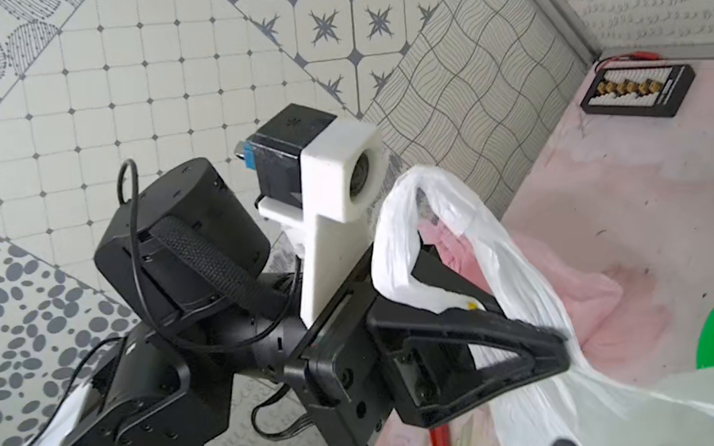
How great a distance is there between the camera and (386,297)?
237 mm

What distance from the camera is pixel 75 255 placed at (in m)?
0.65

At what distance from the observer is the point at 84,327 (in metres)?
0.67

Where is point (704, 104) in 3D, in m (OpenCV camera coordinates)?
(0.424, -0.135, 0.612)

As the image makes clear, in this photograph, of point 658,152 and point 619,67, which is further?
point 619,67

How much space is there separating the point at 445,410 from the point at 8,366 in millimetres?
597

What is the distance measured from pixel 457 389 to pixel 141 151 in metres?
0.52

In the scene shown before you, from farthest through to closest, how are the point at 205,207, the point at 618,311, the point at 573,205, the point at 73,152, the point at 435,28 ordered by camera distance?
the point at 435,28 → the point at 573,205 → the point at 73,152 → the point at 618,311 → the point at 205,207

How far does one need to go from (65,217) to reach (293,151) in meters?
0.53

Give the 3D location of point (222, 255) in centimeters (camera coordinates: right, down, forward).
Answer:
(-6.5, 1.3, 27.2)

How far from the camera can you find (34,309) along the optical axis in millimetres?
645

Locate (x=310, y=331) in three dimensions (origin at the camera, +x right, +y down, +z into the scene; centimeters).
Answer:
(-1.9, 4.3, 24.1)

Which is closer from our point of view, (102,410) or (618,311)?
(102,410)

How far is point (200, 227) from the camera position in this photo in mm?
268

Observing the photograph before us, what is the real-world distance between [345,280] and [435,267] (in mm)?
42

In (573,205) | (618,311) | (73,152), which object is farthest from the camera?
(573,205)

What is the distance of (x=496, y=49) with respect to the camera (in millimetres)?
799

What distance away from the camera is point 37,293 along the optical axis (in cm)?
64.3

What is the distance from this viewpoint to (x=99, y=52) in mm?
603

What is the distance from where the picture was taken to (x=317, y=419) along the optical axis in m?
0.24

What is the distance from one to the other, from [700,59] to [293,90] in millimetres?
544

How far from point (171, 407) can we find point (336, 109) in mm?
494
